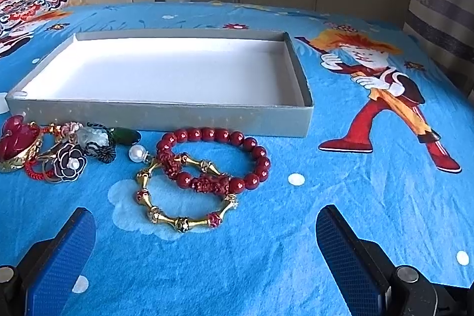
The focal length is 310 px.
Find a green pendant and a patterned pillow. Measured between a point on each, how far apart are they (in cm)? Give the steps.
Green pendant: pixel (125, 137), depth ≈ 25.6 cm
Patterned pillow: pixel (17, 11), depth ≈ 71.8 cm
Offset in the image plane ≈ 59.1 cm
Depth offset = 71.8 − 25.6 = 46.2 cm
Total distance = √(offset in the image plane² + depth offset²) = √(59.1² + 46.2²) = 75.0 cm
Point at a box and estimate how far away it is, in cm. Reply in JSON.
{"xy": [164, 80], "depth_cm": 33.4}
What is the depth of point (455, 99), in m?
0.319
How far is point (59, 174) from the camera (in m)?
0.215
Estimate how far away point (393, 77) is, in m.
0.354
